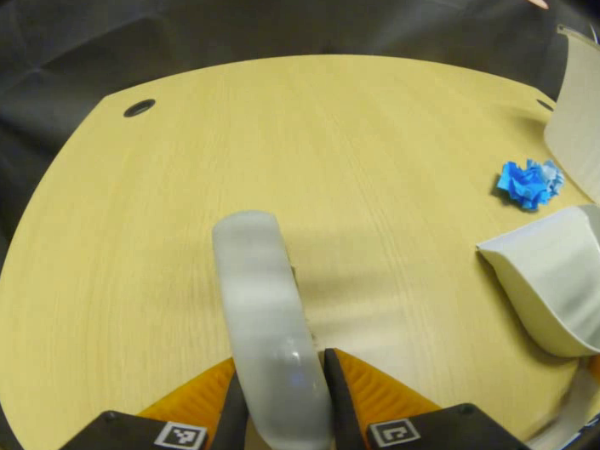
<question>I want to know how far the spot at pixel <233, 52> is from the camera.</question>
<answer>about 0.402 metres</answer>
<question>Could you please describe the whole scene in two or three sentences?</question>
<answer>A gripper with orange pads and black-and-white markers holds a long, smooth, pale grey object above a light wooden table. On the right side of the table there is a crumpled blue item, along with a white scoop-like container and another pale object at the edge of the view. The background behind the table is dark.</answer>
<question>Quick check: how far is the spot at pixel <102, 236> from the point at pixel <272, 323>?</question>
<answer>about 0.198 metres</answer>
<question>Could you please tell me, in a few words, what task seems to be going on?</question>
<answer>Possibly sweeping up crumpled trash</answer>
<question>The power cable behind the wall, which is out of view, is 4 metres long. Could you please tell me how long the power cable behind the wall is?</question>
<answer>4 metres</answer>
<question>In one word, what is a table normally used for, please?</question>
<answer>Support</answer>
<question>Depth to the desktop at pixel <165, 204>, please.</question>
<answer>about 0.217 metres</answer>
